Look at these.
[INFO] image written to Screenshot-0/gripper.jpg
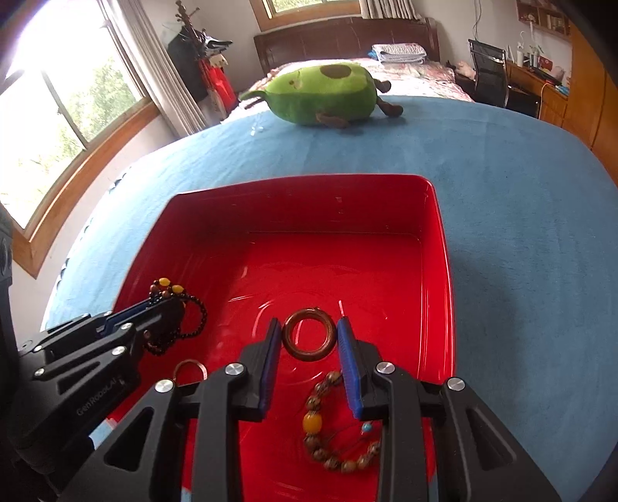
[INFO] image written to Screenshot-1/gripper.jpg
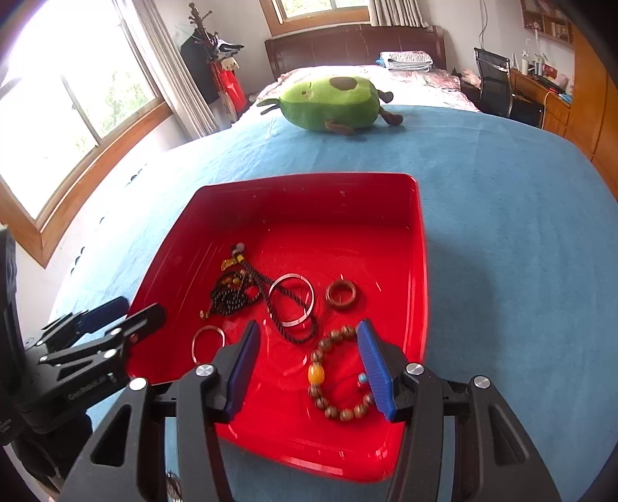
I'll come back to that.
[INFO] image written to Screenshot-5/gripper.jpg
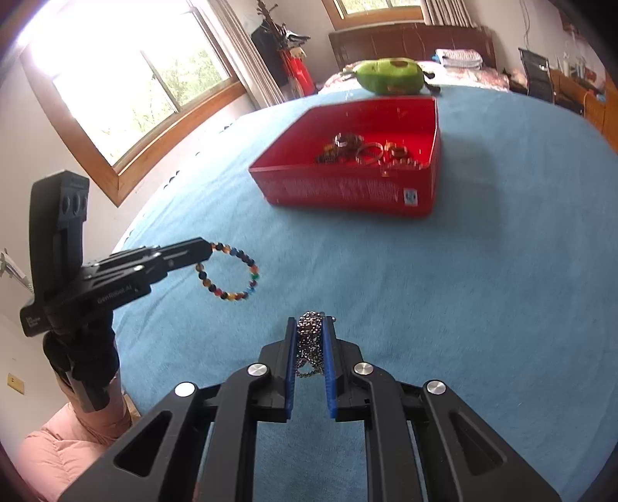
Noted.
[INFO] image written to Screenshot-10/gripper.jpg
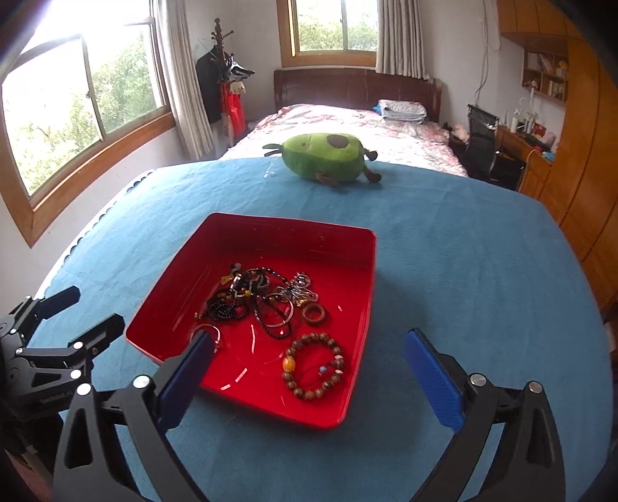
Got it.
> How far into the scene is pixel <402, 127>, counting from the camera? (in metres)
About 1.729 meters.
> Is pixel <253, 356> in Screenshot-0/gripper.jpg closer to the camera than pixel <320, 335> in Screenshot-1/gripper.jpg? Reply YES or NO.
YES.
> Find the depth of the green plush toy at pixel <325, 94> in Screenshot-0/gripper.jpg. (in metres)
About 0.283 meters.
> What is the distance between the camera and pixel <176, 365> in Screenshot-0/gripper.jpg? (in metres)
About 0.186 meters.
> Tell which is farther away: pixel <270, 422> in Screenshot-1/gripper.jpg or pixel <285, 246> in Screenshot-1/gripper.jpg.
Pixel <285, 246> in Screenshot-1/gripper.jpg.
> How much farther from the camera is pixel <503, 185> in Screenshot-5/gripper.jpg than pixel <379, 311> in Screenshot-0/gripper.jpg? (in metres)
0.048 meters.
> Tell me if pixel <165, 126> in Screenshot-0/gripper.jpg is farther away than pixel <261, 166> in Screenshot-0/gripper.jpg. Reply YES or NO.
YES.
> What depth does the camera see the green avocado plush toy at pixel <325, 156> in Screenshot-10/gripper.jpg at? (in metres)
About 0.448 meters.
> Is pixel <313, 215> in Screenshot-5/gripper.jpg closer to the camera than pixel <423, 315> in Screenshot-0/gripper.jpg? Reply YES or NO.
NO.
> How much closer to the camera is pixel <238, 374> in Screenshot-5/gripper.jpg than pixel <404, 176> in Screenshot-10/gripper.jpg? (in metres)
0.437 meters.
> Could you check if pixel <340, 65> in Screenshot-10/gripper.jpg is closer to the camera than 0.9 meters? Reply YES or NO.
NO.
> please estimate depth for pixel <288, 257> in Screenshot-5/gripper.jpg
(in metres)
About 0.283 meters.
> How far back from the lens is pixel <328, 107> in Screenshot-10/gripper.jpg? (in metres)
About 1.988 meters.
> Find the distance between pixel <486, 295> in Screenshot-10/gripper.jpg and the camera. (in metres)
About 0.279 meters.
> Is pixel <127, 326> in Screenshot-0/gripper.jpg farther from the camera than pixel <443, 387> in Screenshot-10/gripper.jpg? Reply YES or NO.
YES.
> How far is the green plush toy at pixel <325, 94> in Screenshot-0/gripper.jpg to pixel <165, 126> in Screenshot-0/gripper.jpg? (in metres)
About 1.798 meters.
